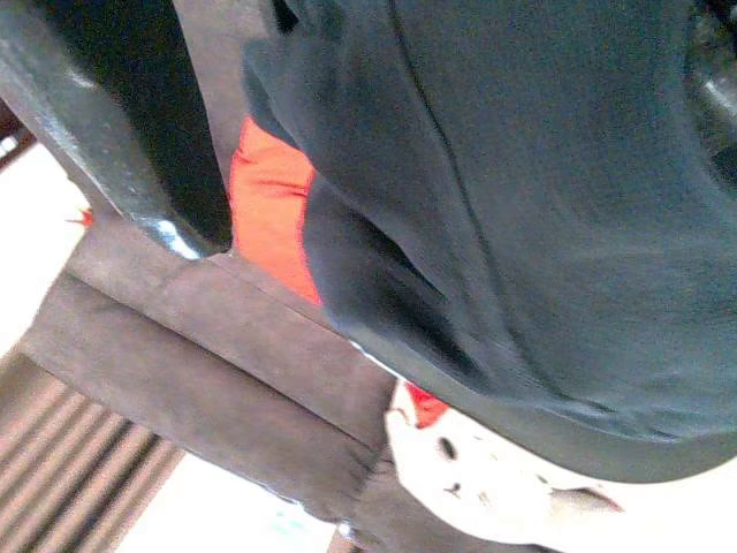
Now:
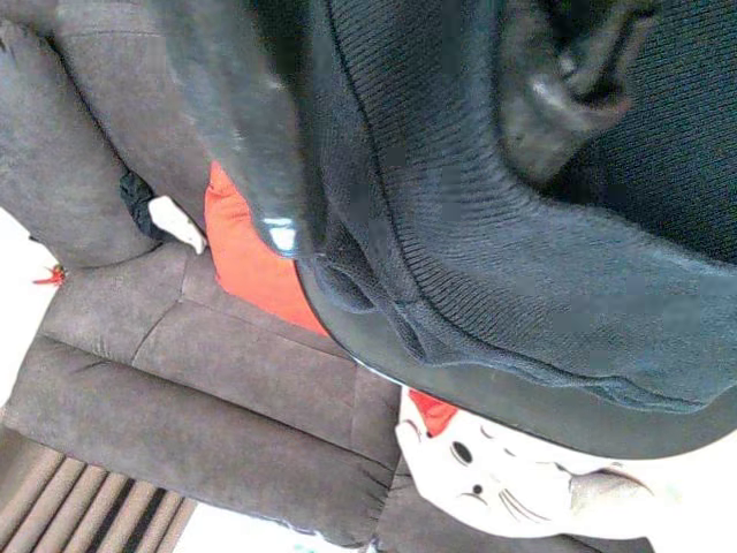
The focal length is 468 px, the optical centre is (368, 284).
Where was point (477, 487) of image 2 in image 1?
[456, 485]
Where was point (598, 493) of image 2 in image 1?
[576, 511]
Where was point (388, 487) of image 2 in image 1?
[370, 470]
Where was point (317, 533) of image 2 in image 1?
[297, 503]
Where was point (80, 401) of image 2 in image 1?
[91, 340]
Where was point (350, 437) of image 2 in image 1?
[341, 415]
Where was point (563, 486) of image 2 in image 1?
[543, 498]
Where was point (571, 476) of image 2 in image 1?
[552, 489]
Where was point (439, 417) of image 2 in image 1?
[430, 411]
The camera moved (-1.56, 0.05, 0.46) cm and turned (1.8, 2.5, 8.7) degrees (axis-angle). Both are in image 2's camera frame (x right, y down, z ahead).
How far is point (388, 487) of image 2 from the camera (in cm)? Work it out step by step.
Same point in image 1: (370, 470)
Lens distortion: small
Without the rotation = (370, 470) rotated by (-1.8, -2.5, -8.7) degrees = (379, 486)
Shift in x = 379 − 388 = -9 px, too small to triangulate
Depth ≈ 93.1 cm
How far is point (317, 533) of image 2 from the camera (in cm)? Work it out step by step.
Same point in image 1: (297, 503)
Lens distortion: small
Without the rotation = (297, 503) rotated by (-1.8, -2.5, -8.7) degrees = (311, 533)
Shift in x = 311 − 317 = -6 px, too small to triangulate
Depth ≈ 93.9 cm
